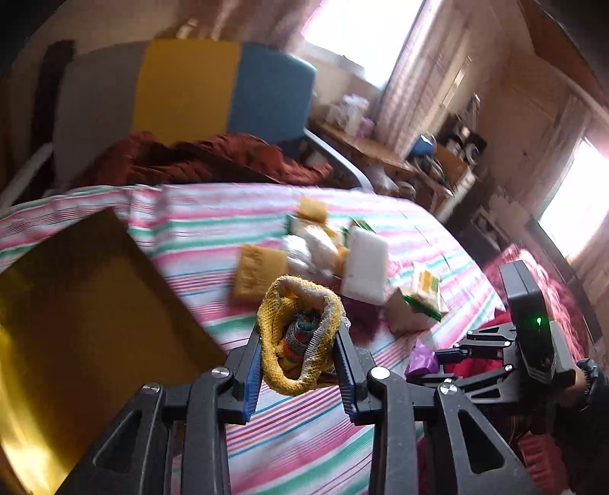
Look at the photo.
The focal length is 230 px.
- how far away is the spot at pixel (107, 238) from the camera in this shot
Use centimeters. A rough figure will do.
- Somewhere near 24 centimeters.
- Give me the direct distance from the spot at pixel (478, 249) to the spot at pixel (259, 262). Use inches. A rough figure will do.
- Just about 107 inches.
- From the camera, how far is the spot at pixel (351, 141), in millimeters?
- The camera is 1043 millimeters from the spot at pixel (351, 141).
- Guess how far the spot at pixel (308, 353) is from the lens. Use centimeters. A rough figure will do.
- Looks like 10 centimeters.
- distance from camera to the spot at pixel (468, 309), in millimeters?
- It's 428 millimeters away.
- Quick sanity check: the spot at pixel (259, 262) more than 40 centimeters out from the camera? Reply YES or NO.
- NO
